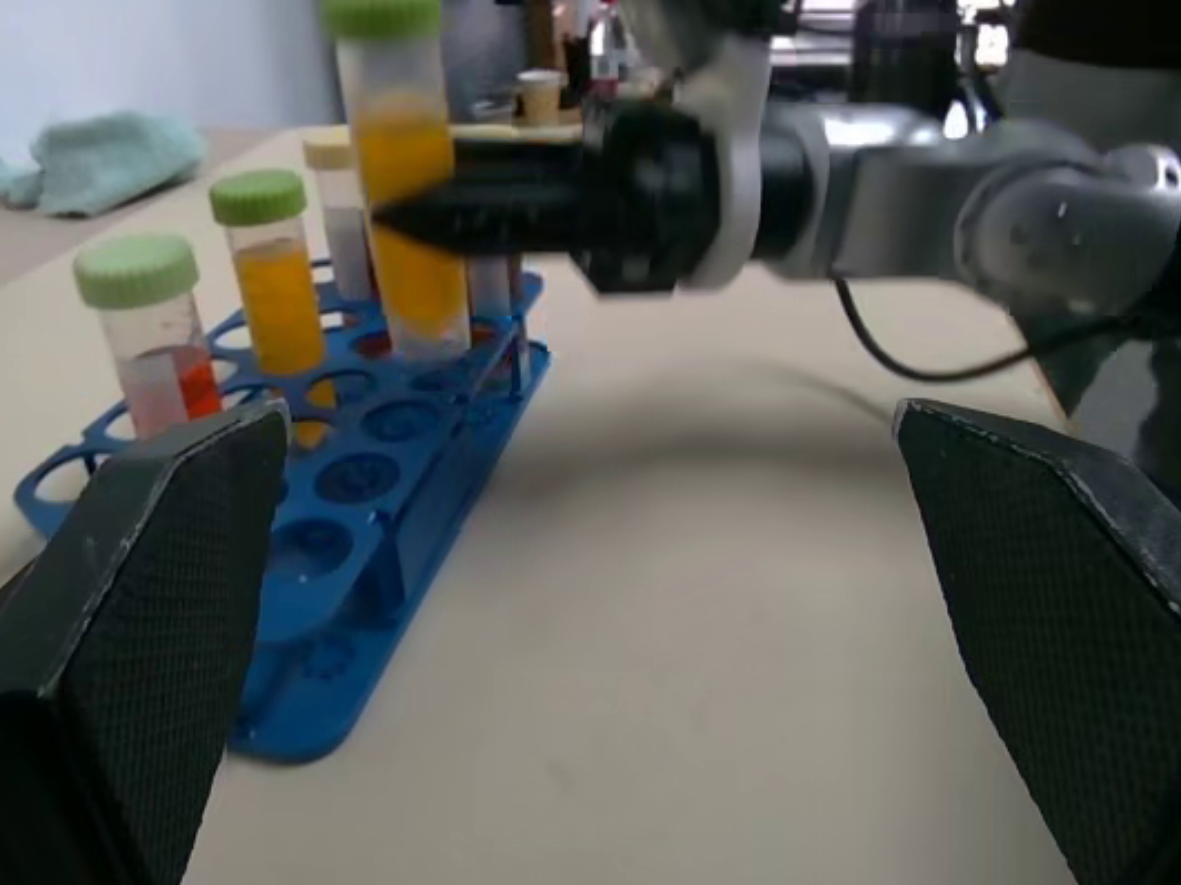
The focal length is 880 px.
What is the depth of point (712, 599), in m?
0.28
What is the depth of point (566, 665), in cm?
26.4
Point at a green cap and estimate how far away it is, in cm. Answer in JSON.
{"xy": [147, 267], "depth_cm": 25.6}
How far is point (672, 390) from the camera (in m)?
0.40
